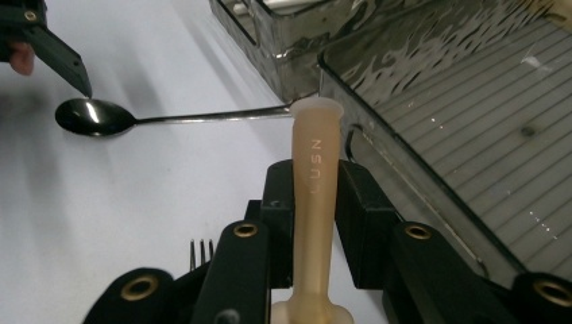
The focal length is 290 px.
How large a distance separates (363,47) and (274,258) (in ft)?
0.429

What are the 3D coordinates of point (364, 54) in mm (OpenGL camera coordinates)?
(45, 61, -165)

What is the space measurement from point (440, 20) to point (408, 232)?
0.552 ft

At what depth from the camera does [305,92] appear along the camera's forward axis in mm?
219

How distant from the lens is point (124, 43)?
27.4cm

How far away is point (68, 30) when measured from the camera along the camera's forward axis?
0.289m

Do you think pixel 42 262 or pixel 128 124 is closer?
pixel 42 262

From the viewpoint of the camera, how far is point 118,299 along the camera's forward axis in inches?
2.08

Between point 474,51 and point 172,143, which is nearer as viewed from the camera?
point 172,143

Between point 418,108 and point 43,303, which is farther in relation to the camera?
point 418,108

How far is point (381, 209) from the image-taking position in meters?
0.069

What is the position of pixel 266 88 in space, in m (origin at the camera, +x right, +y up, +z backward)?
(-0.015, 0.060, -0.236)

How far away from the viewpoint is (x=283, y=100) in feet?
0.733

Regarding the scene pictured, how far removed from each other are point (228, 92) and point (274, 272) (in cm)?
18.8

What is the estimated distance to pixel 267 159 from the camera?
0.203 m

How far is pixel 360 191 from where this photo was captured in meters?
0.077

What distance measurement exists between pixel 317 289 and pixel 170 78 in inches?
8.93

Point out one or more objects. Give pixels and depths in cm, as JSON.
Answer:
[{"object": "cream-coloured plastic utensil handle", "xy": [313, 177], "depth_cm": 8.4}]
